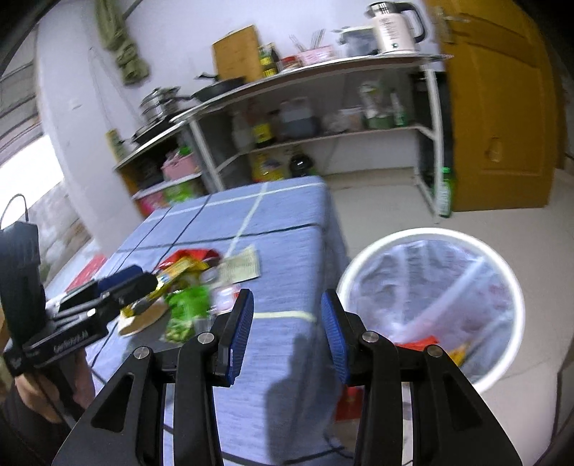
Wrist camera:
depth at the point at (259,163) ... 1.26 m
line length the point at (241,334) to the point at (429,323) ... 0.34 m
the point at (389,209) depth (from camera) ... 1.02 m
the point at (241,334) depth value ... 0.09 m
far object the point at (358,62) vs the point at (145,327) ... the point at (358,62)
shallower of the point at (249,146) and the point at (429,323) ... the point at (429,323)
